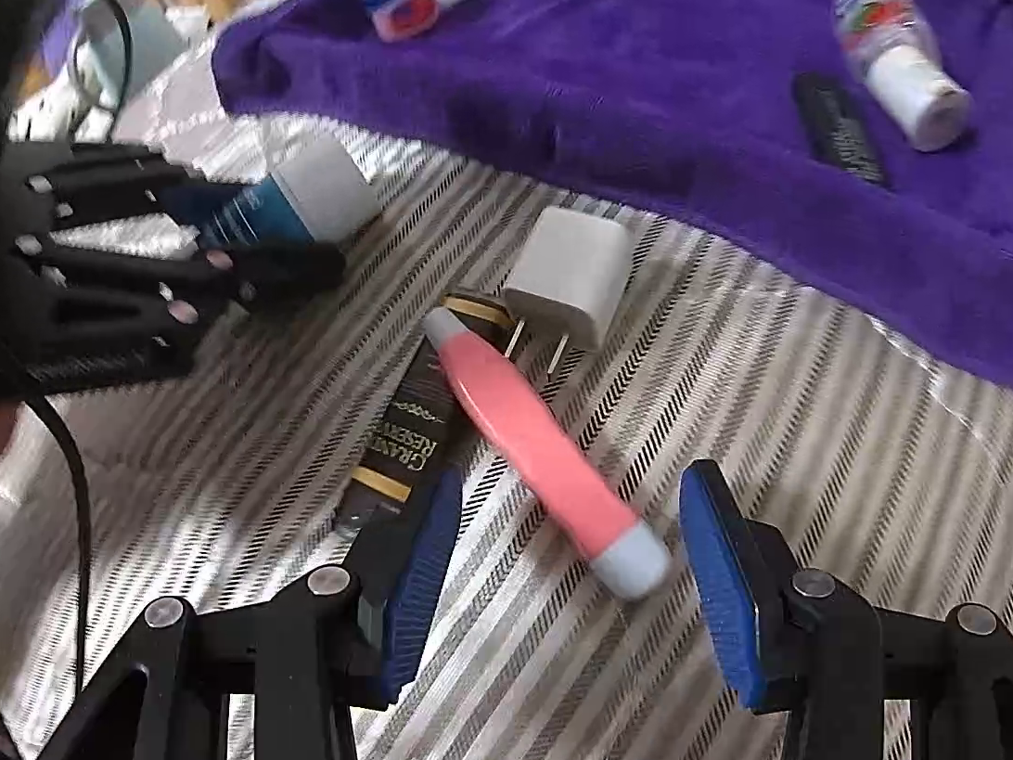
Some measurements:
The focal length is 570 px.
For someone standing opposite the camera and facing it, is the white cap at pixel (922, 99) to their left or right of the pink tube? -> left
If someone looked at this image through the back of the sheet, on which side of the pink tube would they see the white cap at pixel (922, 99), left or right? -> left
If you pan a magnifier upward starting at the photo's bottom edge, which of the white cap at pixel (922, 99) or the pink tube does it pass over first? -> the pink tube
